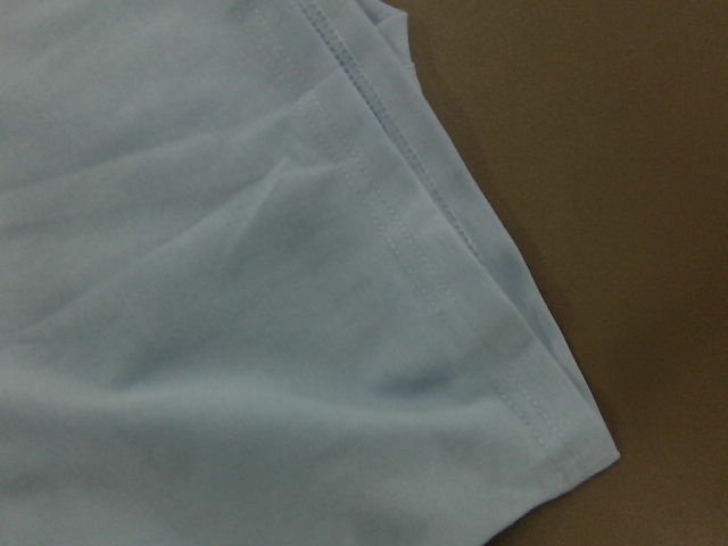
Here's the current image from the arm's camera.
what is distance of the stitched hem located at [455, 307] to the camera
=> 17.2 centimetres
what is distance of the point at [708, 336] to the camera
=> 17.0 centimetres
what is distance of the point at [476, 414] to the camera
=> 16.8 centimetres
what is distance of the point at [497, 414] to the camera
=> 16.8 centimetres
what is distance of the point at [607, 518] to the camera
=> 16.6 centimetres
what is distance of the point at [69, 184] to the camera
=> 17.7 centimetres
